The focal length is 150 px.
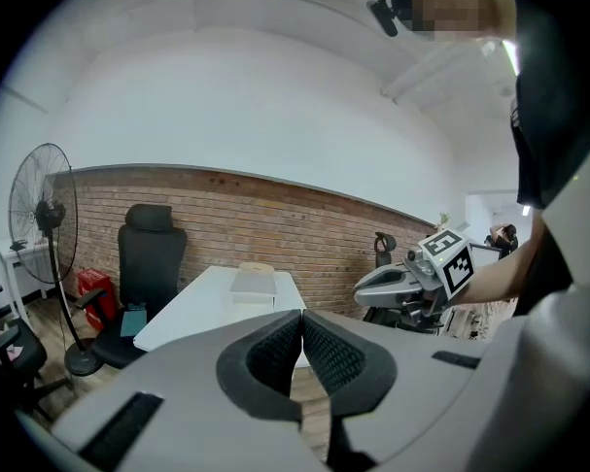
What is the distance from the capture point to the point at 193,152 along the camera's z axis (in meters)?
0.778

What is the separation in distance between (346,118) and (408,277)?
1.357 metres

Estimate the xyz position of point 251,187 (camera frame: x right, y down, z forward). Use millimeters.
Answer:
(-321, -353, 1027)

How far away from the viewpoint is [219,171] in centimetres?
88.7

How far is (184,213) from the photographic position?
922 millimetres

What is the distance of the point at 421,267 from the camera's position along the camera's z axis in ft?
0.603

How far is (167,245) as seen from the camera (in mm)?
802

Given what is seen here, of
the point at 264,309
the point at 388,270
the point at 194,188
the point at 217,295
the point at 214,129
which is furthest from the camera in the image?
the point at 194,188

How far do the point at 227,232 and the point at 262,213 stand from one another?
0.294 m

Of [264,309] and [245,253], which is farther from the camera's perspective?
[245,253]

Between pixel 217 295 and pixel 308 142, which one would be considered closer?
pixel 217 295

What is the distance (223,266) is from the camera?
1.035 m

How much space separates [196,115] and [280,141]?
632mm

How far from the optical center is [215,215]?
98.5 cm

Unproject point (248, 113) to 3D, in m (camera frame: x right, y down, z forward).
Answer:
(-0.329, -0.857, 0.825)

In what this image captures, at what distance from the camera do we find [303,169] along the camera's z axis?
0.975m

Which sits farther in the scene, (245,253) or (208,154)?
(245,253)

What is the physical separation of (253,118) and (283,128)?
0.225 m

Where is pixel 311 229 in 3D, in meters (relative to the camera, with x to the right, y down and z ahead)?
(0.134, -0.051, 1.178)

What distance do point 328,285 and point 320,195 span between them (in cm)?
79.0

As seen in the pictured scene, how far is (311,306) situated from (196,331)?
1.042 meters

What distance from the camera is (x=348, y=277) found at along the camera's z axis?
132.0cm

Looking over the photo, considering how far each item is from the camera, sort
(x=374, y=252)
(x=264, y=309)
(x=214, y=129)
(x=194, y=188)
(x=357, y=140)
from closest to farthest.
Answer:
1. (x=264, y=309)
2. (x=214, y=129)
3. (x=194, y=188)
4. (x=357, y=140)
5. (x=374, y=252)
